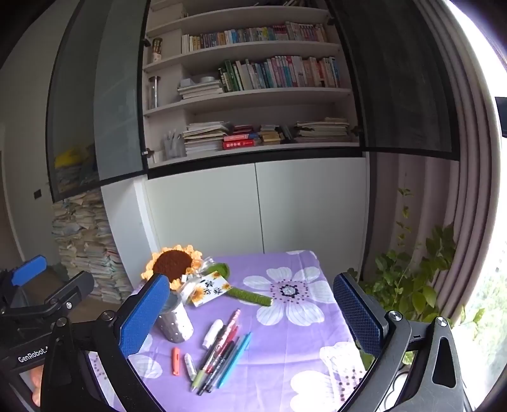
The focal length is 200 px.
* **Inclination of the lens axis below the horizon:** 15°
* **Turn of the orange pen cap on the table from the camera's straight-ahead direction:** 9°
